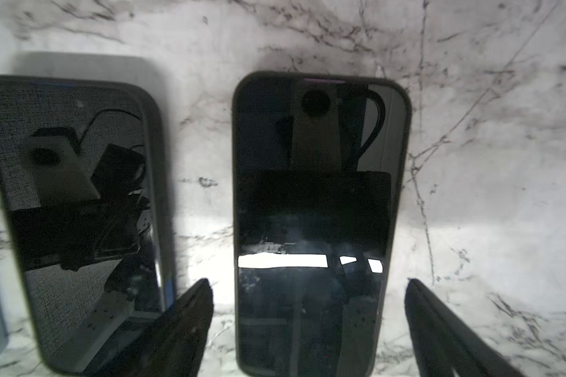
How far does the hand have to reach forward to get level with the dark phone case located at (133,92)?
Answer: Still 3.6cm.
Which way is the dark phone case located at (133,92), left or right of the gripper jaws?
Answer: My answer: left.
